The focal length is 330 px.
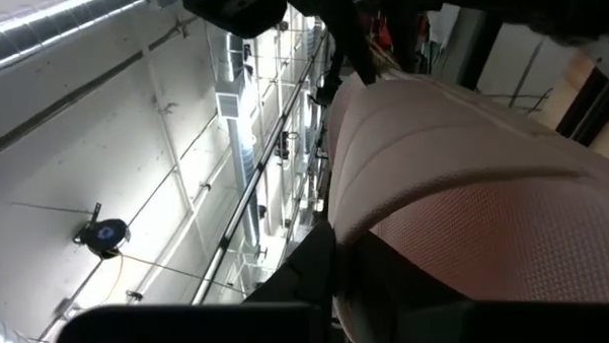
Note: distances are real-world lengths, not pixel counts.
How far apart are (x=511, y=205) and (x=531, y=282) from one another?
0.03 meters

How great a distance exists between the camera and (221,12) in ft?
0.69

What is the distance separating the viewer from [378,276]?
67 mm

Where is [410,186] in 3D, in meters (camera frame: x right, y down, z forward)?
(0.025, 0.003, 0.076)

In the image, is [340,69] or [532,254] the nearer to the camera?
[532,254]

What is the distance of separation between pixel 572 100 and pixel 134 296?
3.09m

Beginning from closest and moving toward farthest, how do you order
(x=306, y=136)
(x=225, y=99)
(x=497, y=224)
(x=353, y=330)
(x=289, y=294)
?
1. (x=289, y=294)
2. (x=353, y=330)
3. (x=497, y=224)
4. (x=225, y=99)
5. (x=306, y=136)

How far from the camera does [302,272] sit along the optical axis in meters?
0.07

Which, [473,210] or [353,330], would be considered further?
[473,210]

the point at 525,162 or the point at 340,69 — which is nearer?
the point at 525,162

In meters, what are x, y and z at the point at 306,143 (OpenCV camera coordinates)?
(0.027, -0.386, 4.601)

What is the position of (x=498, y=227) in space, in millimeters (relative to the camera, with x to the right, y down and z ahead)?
(75, 22, 126)

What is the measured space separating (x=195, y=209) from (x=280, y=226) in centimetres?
163.6

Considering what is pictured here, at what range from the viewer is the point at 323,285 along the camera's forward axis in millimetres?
64

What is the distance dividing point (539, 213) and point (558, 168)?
5.1 centimetres

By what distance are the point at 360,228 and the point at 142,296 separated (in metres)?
3.25

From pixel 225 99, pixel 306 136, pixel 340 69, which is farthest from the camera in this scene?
pixel 306 136

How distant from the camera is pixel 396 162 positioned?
0.293 ft

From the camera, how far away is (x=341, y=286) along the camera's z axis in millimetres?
92

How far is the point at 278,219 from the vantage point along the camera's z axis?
4.67m

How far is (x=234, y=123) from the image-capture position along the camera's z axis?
3317 mm

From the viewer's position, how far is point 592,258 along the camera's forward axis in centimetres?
10.2

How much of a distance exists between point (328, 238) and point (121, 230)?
2.53 m
